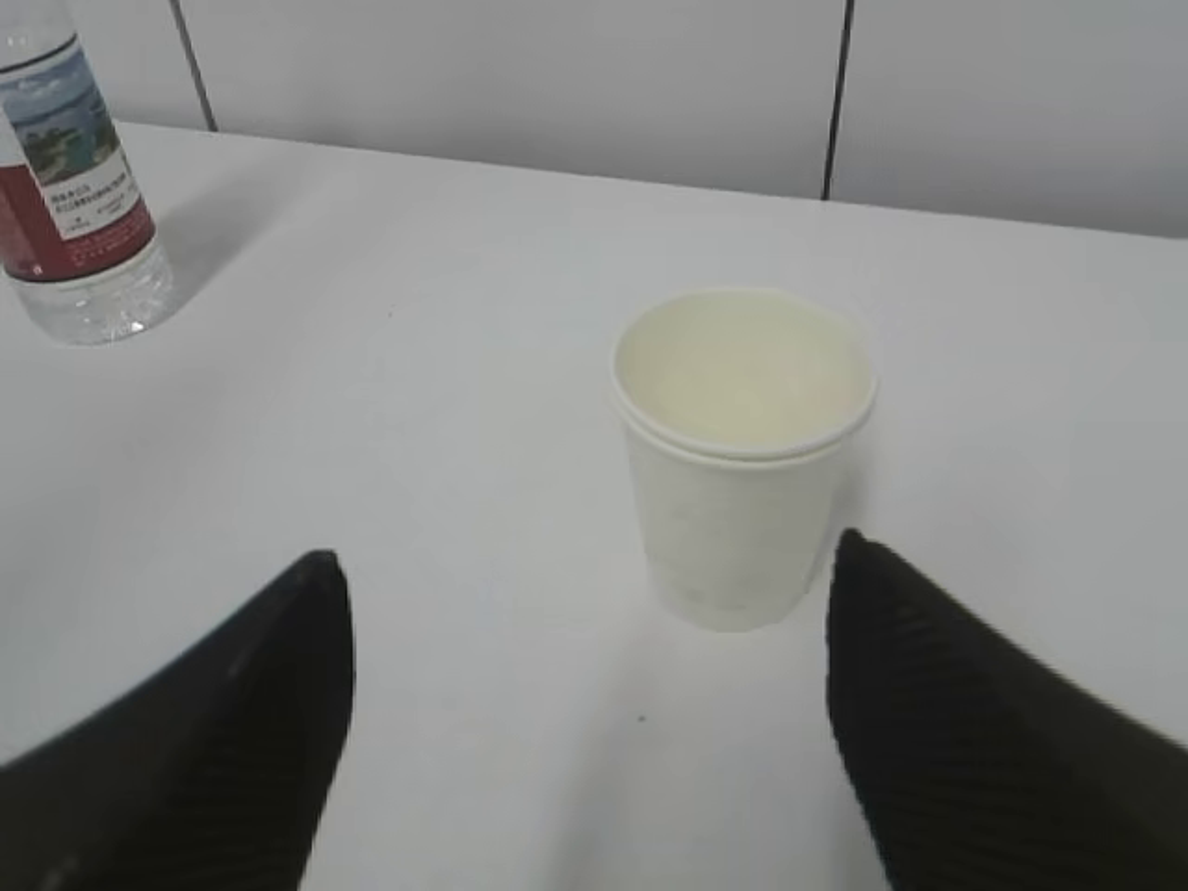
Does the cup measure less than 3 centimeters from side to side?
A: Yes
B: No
B
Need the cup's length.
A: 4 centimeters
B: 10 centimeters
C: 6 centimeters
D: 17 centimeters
B
